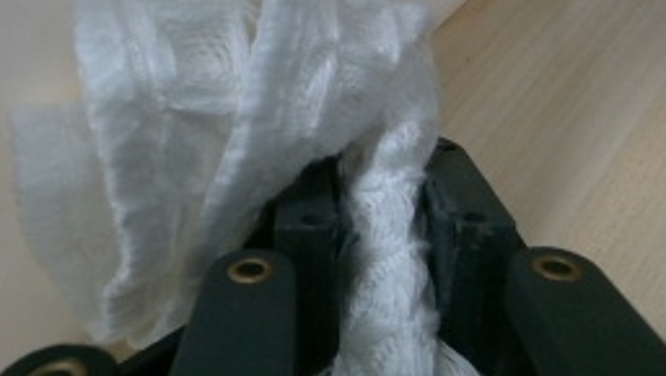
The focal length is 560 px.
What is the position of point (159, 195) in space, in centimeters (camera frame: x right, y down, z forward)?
(-2.4, 0.1, 7.7)

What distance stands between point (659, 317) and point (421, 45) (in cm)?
7.9

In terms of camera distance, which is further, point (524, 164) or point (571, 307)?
point (524, 164)

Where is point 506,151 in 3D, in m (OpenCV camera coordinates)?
(0.044, -0.009, 0.143)

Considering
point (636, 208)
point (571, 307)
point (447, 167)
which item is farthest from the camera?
point (636, 208)

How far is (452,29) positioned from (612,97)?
0.047 meters

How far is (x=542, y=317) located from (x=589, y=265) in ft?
0.043

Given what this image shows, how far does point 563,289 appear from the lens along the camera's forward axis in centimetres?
6.7

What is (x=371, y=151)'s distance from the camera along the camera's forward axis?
3.52 inches

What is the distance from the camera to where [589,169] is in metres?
0.136

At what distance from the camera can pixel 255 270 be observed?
7.4 cm

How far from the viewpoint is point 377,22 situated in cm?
8.3

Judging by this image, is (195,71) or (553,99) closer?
(195,71)

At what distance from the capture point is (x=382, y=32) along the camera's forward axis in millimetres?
83

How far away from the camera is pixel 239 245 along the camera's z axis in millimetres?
91

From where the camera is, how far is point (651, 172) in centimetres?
13.2

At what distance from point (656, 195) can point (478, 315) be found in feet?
0.252

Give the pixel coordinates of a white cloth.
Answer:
(216,128)
